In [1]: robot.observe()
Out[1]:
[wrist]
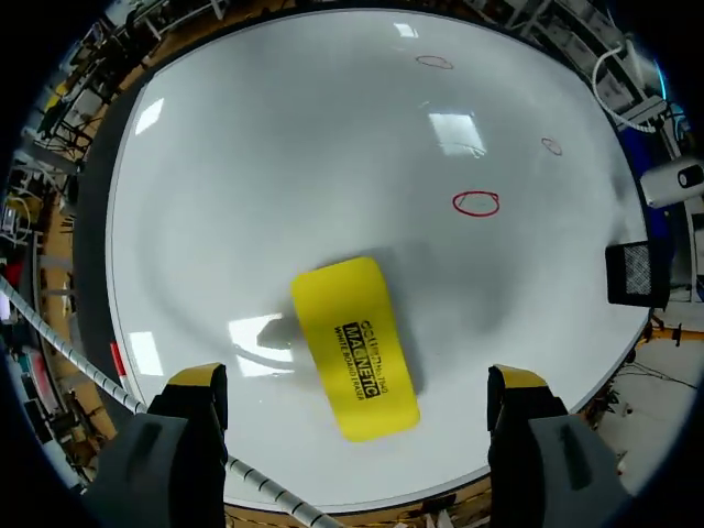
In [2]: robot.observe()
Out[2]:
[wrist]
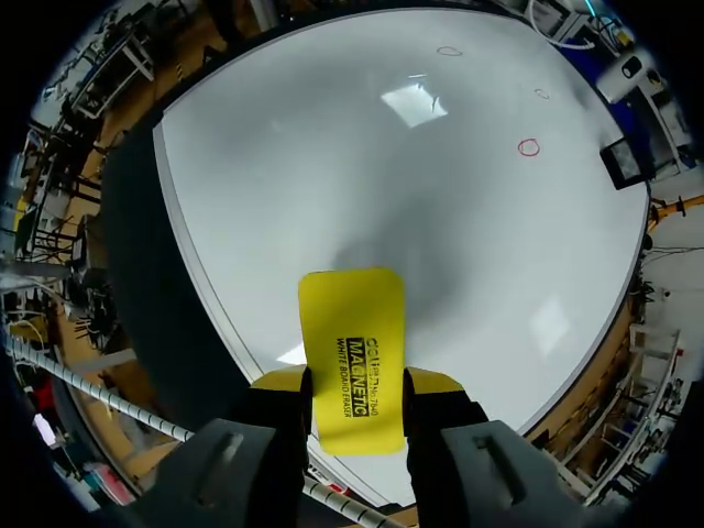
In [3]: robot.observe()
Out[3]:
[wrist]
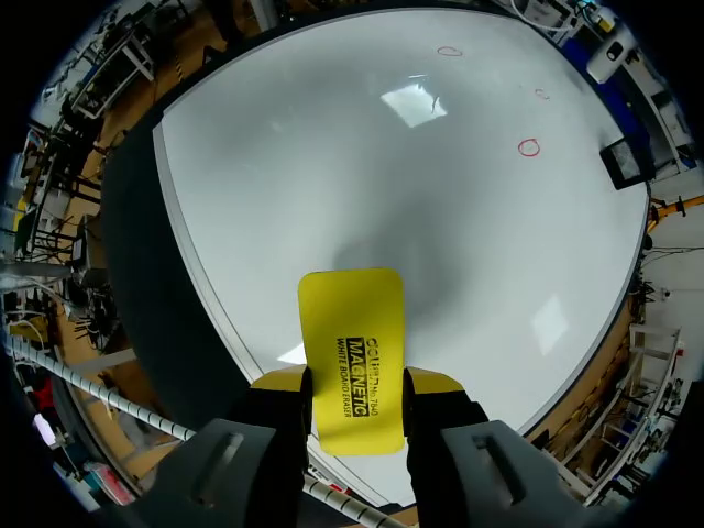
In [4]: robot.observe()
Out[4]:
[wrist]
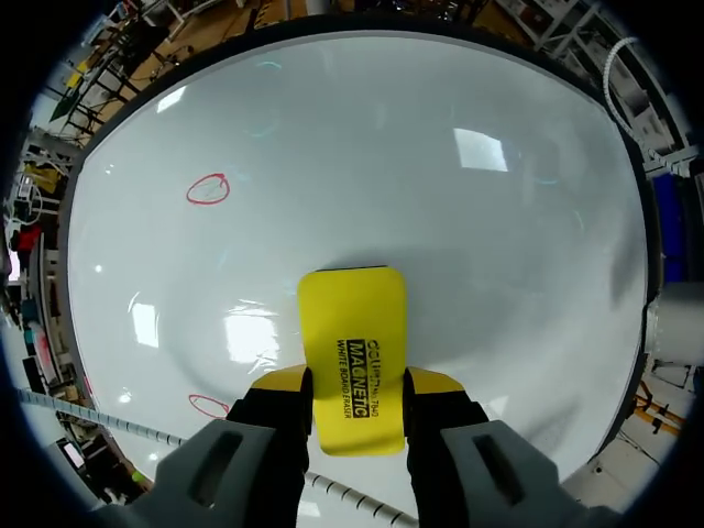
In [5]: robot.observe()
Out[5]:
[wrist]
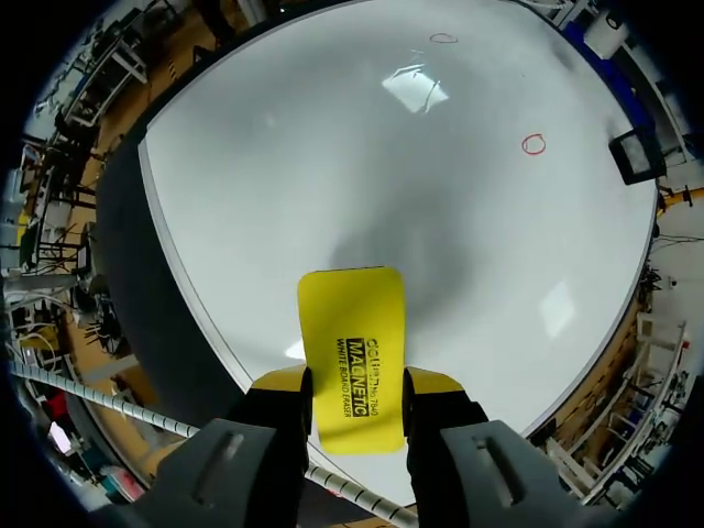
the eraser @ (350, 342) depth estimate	0.093 m.
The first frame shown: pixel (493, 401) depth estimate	0.072 m.
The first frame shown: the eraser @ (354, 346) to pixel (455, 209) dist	0.115 m.
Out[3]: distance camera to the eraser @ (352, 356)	0.093 m.
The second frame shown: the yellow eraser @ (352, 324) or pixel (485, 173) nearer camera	The yellow eraser @ (352, 324).
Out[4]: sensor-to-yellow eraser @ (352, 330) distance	0.094 m.
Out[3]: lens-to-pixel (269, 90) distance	0.178 m.
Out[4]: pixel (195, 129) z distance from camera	0.130 m.
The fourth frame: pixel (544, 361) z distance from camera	0.125 m.
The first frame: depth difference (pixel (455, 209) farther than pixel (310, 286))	0.031 m.
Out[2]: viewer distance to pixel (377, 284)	0.093 m.
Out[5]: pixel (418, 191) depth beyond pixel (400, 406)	0.067 m.
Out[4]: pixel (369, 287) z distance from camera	0.094 m.
